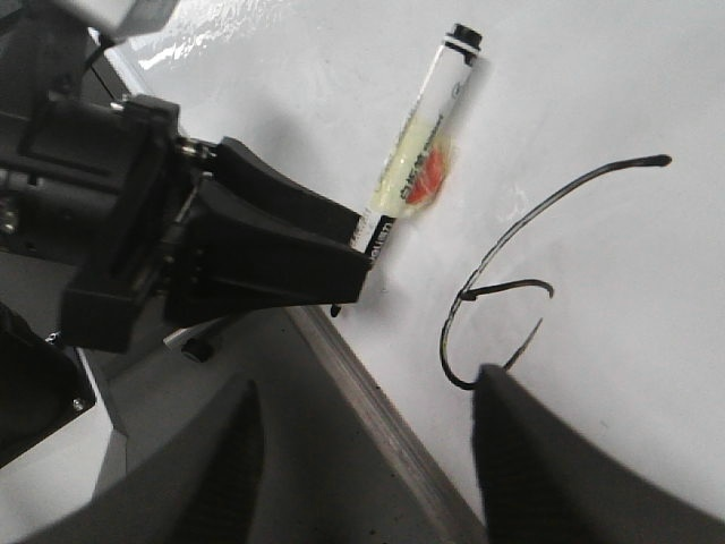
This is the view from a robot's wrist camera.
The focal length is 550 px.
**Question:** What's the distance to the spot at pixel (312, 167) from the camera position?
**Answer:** 31.8 cm

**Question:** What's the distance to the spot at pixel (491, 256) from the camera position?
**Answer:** 23.2 cm

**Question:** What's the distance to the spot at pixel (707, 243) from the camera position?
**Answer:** 17.8 cm

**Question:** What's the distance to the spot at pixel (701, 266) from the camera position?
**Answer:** 17.9 cm

